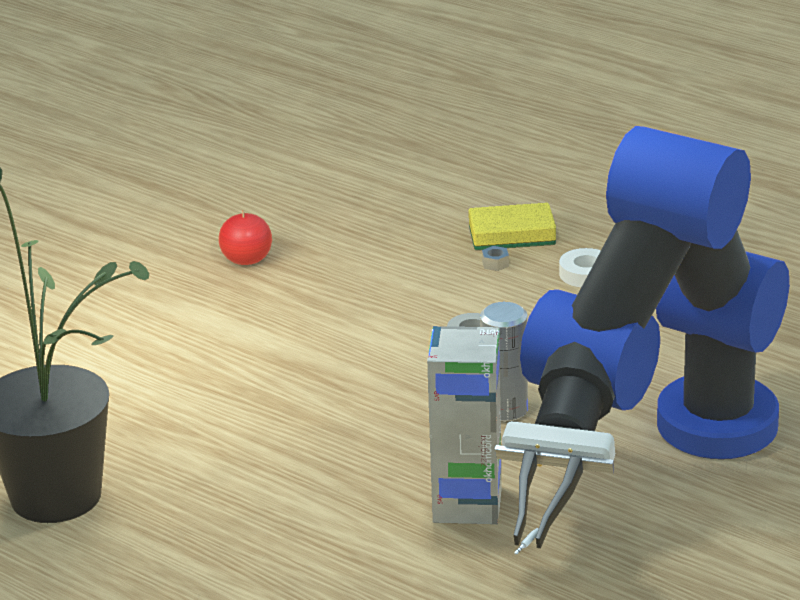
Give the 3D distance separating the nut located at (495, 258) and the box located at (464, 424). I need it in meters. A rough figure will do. About 0.6 m.
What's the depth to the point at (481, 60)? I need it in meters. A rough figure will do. About 3.5 m.
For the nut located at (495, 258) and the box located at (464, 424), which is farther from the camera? The nut.
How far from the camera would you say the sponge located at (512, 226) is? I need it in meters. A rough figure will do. About 3.0 m.
